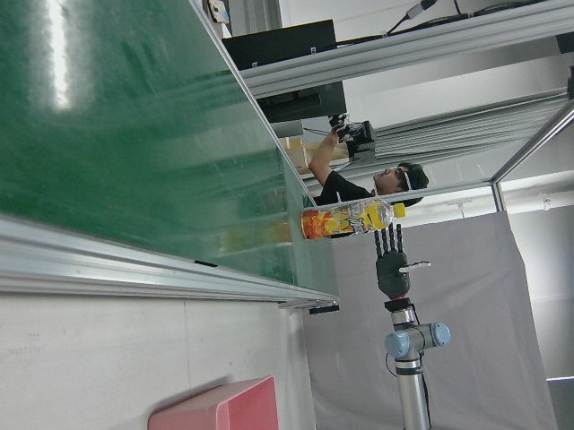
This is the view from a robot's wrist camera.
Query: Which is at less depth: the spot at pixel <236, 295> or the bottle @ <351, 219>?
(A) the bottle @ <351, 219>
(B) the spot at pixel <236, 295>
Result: B
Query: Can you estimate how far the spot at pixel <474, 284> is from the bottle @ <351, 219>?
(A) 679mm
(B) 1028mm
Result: B
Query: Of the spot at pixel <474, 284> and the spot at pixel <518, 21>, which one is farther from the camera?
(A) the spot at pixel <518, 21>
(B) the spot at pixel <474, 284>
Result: B
